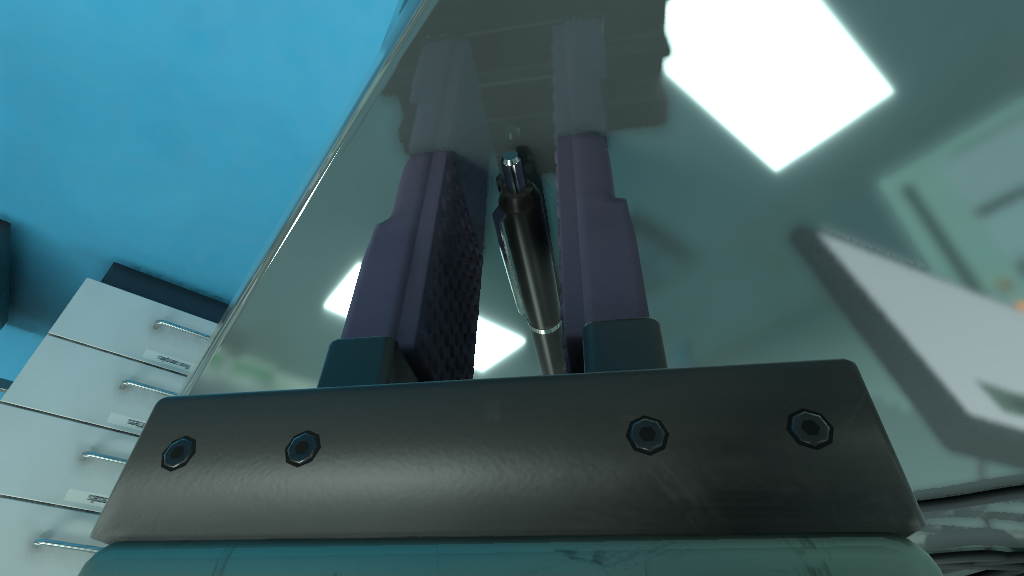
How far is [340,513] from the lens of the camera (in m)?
0.062

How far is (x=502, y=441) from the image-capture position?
0.064m

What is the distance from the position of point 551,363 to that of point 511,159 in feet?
0.253

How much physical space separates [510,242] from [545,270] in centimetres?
1.3

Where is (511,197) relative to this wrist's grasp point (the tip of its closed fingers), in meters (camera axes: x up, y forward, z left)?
(0.000, -0.013, 0.001)

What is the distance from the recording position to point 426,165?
11.3 centimetres

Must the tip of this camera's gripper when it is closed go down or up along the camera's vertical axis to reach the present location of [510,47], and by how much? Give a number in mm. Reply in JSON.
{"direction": "up", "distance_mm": 25}

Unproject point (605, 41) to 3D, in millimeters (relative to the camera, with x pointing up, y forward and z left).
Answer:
(46, 98, -17)

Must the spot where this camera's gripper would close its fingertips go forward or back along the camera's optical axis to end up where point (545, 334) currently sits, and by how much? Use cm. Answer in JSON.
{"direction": "forward", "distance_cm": 2.5}

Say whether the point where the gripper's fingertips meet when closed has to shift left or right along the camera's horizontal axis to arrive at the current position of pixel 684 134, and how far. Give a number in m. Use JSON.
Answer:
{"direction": "right", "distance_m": 0.036}

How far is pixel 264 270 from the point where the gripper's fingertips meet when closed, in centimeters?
7.7

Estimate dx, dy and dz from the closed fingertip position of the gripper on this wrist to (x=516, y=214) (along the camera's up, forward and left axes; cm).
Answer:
(-0.4, -1.1, 0.0)

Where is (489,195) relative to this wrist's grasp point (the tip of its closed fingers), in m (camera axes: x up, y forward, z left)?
(0.002, -0.002, 0.006)

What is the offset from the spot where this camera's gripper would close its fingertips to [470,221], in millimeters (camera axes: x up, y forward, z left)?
(-4, 2, 11)

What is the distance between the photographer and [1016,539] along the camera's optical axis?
13.23 inches

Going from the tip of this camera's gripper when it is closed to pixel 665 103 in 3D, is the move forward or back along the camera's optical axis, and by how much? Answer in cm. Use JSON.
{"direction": "back", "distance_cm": 2.3}

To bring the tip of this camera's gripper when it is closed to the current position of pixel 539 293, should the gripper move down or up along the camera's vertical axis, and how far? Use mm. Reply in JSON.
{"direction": "down", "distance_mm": 22}

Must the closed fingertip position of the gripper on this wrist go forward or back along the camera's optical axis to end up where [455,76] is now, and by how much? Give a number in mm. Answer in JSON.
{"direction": "back", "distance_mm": 26}

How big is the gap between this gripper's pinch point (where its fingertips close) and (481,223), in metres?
0.010
